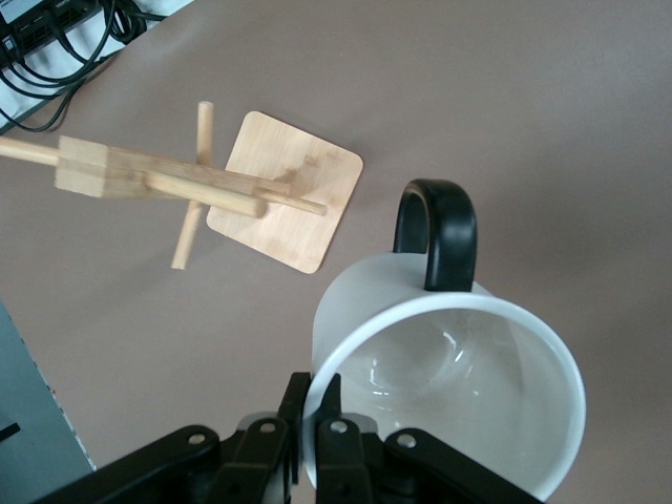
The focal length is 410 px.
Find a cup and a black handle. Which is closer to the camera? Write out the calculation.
Cup: at (433, 354), depth ≈ 21.4 cm
Black handle: at (437, 217), depth ≈ 13.7 cm
Comparison: 13.7 < 21.4
Closer to the camera: black handle
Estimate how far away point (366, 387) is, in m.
0.217
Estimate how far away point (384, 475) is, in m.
0.107
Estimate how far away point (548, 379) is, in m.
0.154
